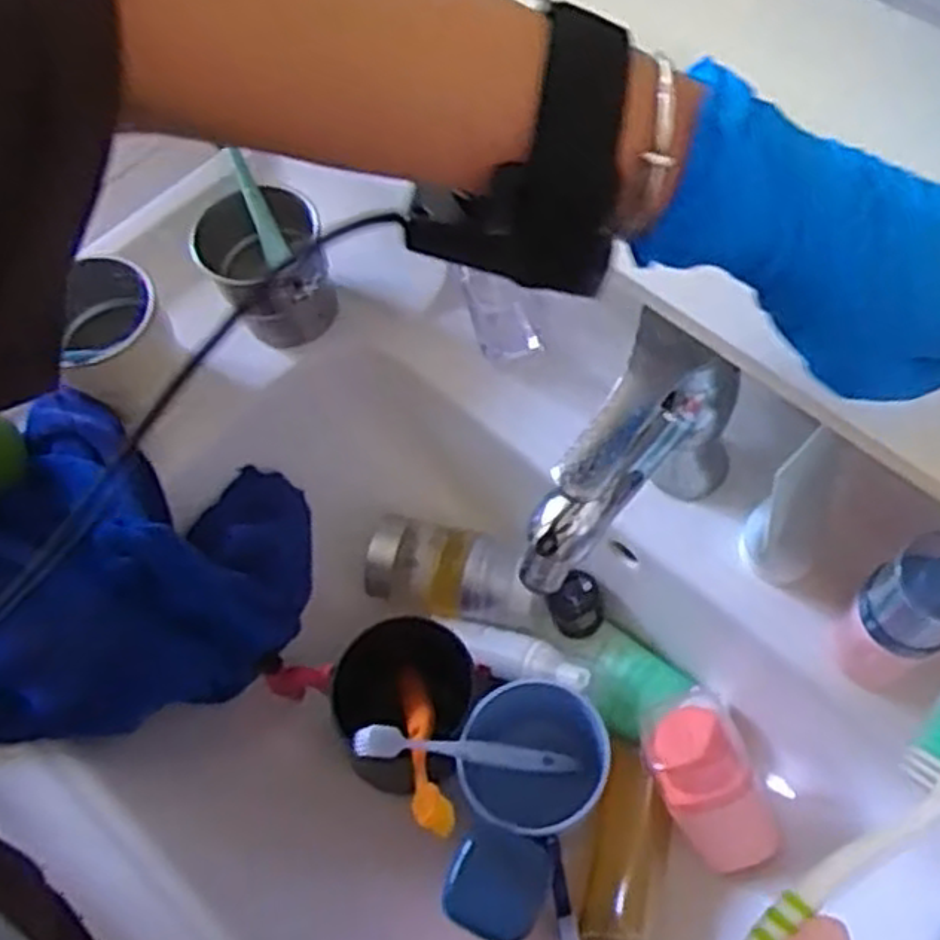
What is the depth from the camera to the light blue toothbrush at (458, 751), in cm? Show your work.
Edge pixels: (352, 741), (576, 761)
Real size across the line of sight ~ 13.0 cm
Size in pixels = sqrt((576 - 352)**2 + (761 - 741)**2) = 225 px
Focal length ~ 940 px
Distance = focal length * real size / size in pixels = 940 * 13.0 / 225 = 54.3 cm
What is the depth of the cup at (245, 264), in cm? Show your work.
Edge pixels: (224, 196), (328, 330)
Real size across the line of sight ~ 11.0 cm
Size in pixels = sqrt((328 - 224)**2 + (330 - 196)**2) = 170 px
Distance = focal length * real size / size in pixels = 940 * 11.0 / 170 = 60.8 cm
